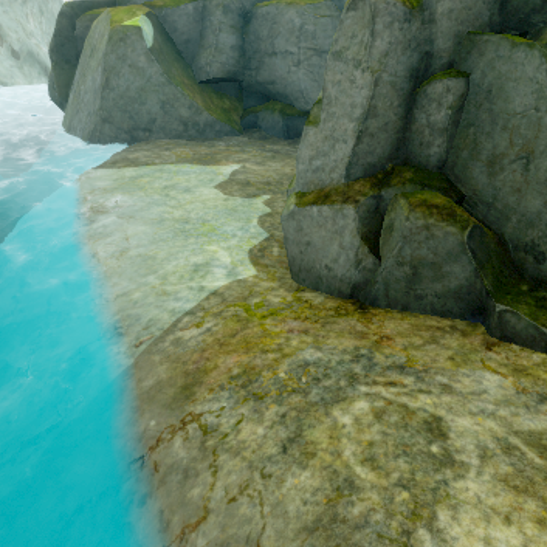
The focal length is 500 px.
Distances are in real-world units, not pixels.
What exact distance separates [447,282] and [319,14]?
1728cm

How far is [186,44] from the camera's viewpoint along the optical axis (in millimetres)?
22160

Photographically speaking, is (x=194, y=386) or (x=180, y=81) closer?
(x=194, y=386)

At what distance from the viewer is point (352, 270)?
7.84m

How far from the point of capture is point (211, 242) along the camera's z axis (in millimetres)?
10699

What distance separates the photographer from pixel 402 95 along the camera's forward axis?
7.39m

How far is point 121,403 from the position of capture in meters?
6.68

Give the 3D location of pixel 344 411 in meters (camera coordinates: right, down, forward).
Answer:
(0.73, 1.39, 5.38)

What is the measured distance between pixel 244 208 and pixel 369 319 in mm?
6587

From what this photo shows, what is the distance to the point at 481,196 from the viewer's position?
7.22 metres

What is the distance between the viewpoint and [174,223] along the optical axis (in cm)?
1175

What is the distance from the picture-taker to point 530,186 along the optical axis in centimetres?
665

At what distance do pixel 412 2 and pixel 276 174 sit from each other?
9601mm

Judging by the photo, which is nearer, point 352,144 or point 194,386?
point 194,386

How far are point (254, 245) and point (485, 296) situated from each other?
5.11 meters

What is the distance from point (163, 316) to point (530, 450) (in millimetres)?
5265

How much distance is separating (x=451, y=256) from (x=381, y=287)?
1147mm

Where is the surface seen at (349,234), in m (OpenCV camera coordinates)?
(1.17, -0.64, 7.75)

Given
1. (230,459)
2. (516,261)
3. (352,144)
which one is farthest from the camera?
(352,144)

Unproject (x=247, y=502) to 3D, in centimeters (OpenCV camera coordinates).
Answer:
(-25, 206, 481)

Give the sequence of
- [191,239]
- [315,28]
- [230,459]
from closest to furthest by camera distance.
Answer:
[230,459], [191,239], [315,28]

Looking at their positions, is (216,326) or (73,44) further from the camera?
(73,44)

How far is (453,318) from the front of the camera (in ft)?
23.6
